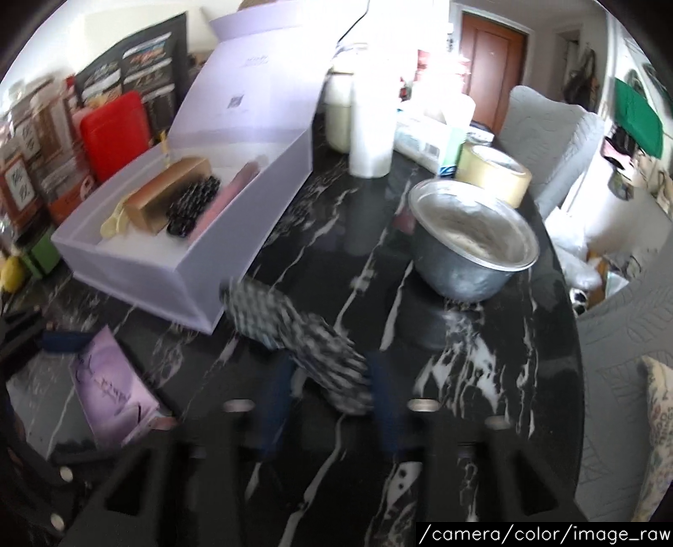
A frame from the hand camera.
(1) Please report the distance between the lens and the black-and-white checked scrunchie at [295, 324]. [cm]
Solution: 12 cm
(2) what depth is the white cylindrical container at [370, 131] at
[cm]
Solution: 24 cm
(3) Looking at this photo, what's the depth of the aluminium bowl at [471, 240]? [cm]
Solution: 20 cm
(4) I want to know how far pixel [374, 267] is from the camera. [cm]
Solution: 19 cm
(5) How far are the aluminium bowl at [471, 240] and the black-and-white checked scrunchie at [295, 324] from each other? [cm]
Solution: 17 cm
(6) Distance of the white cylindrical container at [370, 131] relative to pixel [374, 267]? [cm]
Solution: 16 cm
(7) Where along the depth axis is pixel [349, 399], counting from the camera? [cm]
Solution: 11 cm
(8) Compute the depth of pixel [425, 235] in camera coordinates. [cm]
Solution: 15 cm
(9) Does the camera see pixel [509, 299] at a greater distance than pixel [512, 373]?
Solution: yes
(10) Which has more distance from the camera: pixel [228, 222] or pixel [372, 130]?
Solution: pixel [372, 130]
